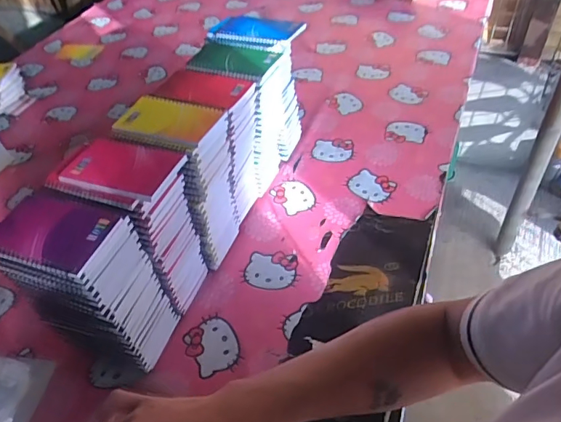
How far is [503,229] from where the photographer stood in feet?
6.25

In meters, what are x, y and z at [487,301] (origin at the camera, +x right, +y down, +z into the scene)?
(0.157, 0.069, 0.374)

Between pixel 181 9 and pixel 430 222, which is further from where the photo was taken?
pixel 181 9

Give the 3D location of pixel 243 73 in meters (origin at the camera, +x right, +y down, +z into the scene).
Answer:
(-0.055, -0.203, 0.703)

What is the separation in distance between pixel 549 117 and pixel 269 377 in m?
1.61

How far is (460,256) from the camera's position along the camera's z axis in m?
2.00

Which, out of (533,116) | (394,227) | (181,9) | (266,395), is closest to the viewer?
(266,395)

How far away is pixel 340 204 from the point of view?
0.85m

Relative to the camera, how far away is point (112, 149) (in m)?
0.56

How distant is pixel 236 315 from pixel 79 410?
0.792 feet

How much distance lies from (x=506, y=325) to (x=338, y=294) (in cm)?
37.7

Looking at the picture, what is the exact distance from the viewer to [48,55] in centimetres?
137.4

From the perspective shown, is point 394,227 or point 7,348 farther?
point 394,227

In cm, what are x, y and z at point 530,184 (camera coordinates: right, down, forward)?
(87.2, -9.2, 172.7)

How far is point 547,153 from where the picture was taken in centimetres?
164.8

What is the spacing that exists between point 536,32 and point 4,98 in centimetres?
211.6

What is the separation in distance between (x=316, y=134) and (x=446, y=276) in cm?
117.1

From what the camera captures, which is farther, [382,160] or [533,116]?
[533,116]

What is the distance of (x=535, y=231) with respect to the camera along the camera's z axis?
2098 millimetres

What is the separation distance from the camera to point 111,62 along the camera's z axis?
1.32m

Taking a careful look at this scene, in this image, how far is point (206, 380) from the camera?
0.62 meters

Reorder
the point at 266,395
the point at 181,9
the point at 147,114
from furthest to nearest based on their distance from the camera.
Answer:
the point at 181,9 → the point at 147,114 → the point at 266,395

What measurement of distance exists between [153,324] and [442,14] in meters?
1.37
